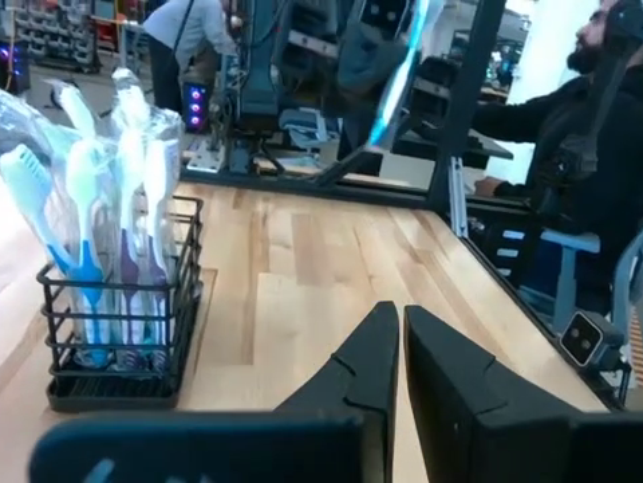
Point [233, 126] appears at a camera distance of 70.4 cm.
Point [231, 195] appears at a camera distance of 67.9 cm.
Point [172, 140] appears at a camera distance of 22.2 cm.
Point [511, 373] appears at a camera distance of 6.7 cm.
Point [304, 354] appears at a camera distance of 37.7 cm.
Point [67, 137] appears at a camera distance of 21.0 cm.
